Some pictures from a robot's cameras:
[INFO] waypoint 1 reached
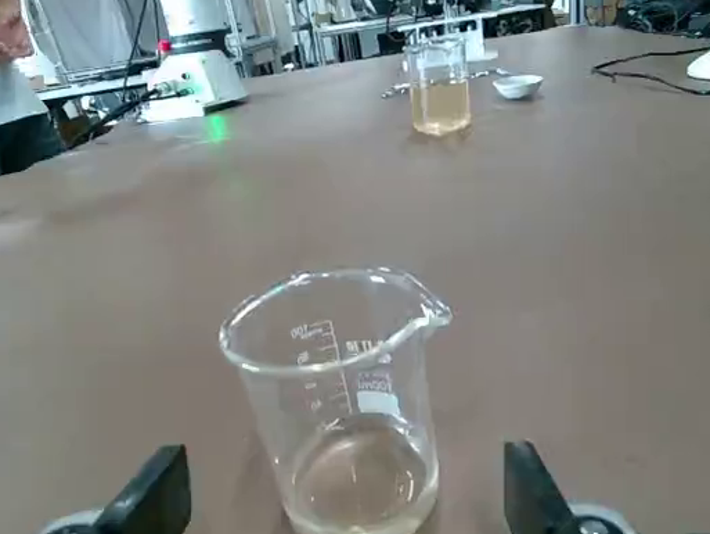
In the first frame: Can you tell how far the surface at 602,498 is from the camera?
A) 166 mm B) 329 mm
A) 166 mm
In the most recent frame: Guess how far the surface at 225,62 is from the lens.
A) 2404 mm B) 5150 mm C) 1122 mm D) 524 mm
C) 1122 mm
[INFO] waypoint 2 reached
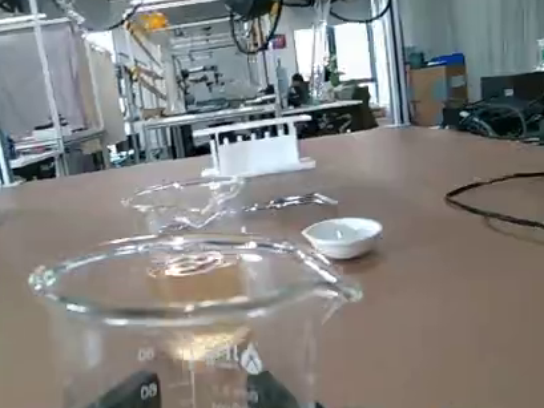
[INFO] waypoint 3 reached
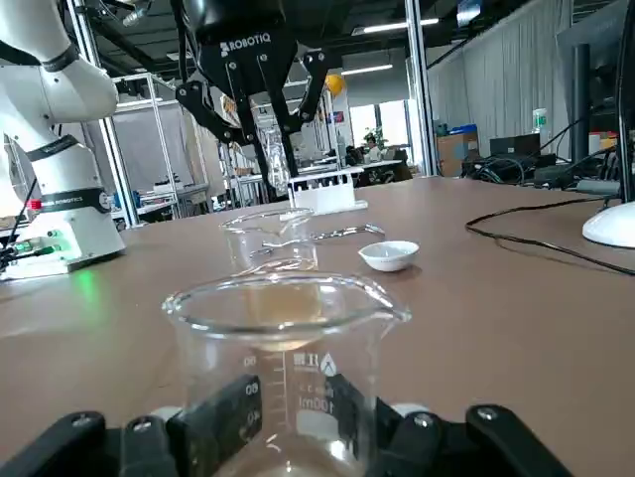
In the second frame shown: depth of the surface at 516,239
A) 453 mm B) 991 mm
A) 453 mm
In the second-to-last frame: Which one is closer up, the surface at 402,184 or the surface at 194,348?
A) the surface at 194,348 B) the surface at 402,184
A) the surface at 194,348
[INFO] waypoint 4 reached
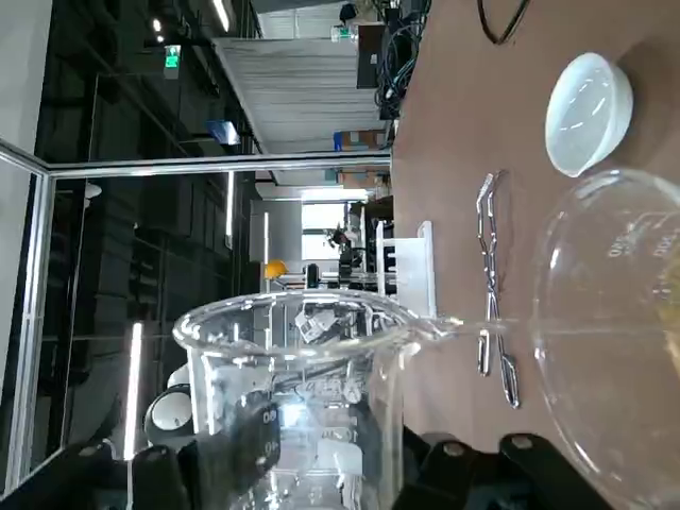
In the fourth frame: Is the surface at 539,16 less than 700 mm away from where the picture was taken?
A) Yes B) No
A) Yes
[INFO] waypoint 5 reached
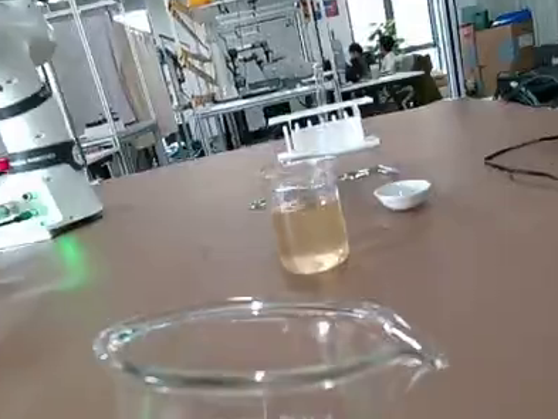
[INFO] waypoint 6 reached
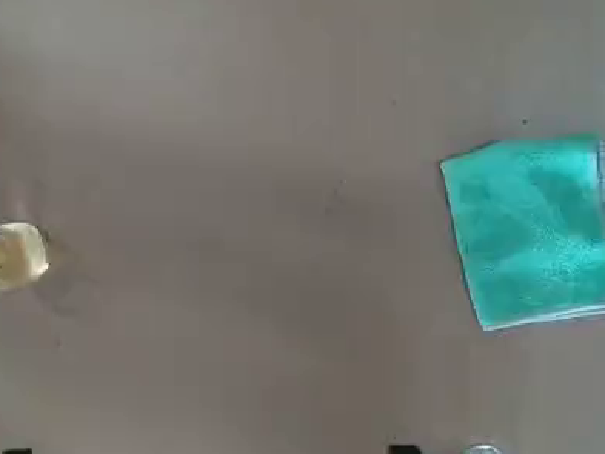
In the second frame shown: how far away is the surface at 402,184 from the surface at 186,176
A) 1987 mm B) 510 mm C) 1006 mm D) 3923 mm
B) 510 mm
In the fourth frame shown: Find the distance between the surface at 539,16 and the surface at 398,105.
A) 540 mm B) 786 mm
B) 786 mm
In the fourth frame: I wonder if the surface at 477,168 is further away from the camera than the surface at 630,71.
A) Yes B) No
A) Yes
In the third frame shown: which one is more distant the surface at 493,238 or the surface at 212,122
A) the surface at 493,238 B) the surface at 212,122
A) the surface at 493,238
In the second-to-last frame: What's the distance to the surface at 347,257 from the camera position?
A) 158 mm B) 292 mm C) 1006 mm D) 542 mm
D) 542 mm
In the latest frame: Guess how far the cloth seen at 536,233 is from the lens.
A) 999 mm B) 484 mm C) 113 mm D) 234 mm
B) 484 mm
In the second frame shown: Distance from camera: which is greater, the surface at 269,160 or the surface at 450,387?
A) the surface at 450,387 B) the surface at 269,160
B) the surface at 269,160
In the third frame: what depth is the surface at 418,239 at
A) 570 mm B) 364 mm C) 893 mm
A) 570 mm
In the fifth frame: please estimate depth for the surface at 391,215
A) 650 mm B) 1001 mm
A) 650 mm
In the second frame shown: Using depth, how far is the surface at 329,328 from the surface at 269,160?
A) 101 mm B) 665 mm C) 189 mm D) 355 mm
B) 665 mm
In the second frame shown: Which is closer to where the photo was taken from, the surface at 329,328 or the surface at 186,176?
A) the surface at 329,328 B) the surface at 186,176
A) the surface at 329,328
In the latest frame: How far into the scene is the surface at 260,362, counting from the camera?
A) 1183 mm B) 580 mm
B) 580 mm
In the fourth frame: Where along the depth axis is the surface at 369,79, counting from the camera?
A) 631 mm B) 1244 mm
B) 1244 mm
